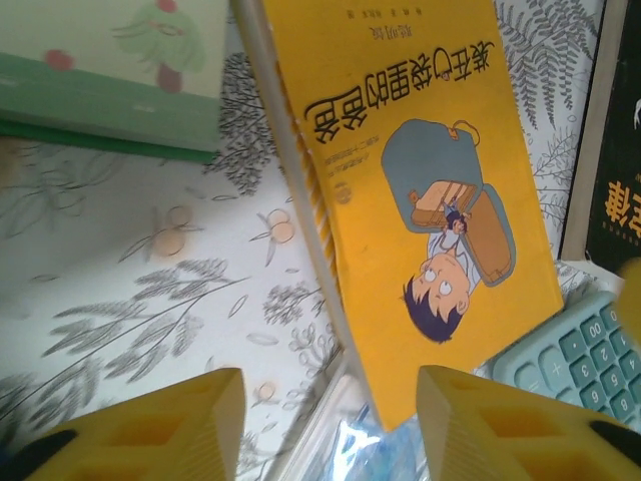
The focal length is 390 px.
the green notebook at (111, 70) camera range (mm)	131
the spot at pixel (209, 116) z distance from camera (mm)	146
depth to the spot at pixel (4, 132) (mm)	129
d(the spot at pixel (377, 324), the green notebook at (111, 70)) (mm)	141
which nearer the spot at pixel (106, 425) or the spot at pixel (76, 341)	spot at pixel (106, 425)
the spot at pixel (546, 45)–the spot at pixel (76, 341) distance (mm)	308
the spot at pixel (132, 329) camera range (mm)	148
